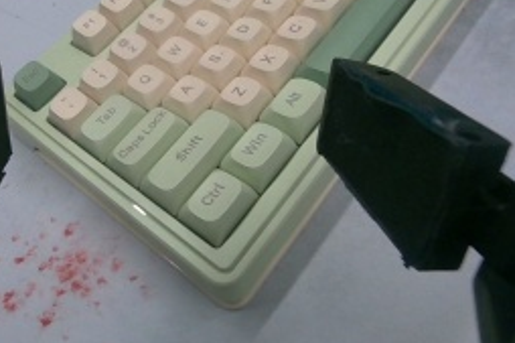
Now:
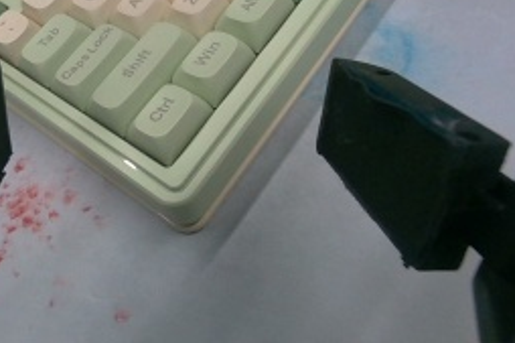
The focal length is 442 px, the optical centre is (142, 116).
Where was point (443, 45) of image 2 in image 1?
hidden
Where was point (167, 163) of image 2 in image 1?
[216, 244]
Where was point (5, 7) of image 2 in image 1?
[64, 82]
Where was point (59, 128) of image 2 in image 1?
[114, 202]
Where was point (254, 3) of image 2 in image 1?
[297, 98]
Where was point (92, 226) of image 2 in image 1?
[138, 295]
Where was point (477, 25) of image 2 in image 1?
[502, 127]
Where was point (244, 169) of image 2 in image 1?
[284, 251]
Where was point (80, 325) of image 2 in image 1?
out of view
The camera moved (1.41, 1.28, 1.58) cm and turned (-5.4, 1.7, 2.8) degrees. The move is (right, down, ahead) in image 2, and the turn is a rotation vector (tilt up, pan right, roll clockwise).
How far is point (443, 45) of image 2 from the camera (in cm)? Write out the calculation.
In image 1: hidden, so can't triangulate
Depth by eye ≈ 14.4 cm
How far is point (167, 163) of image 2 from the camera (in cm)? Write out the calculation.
In image 1: (216, 244)
Lens distortion: small
Corrected for the turn = (216, 244) rotated by (5.4, -1.7, -2.8) degrees = (206, 196)
Disparity in x = 206 - 167 = 39 px
Pixels from centre = 206 - 142 = 64 px
Depth = (focal length * move right - pixels from centre * move ahead) / disparity = (442 * 1.41 - 64 * 1.58) / 39 = (623.22 - 101.12) / 39 = 522.1 / 39 = 13.4 cm
